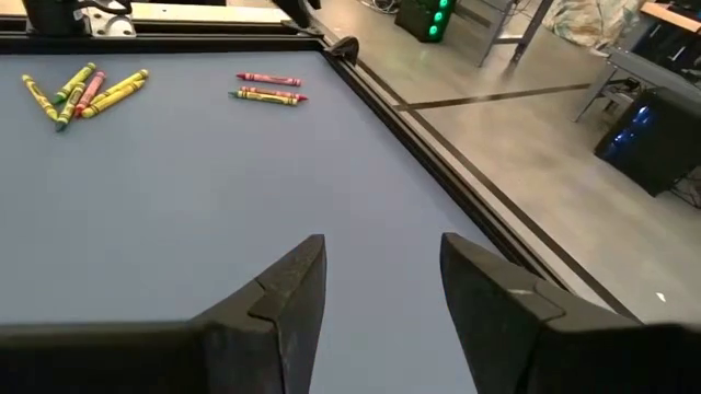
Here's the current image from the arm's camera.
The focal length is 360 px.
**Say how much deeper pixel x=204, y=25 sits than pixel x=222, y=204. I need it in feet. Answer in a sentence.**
The camera's distance to pixel x=204, y=25 is greater than its distance to pixel x=222, y=204 by 0.8 feet.

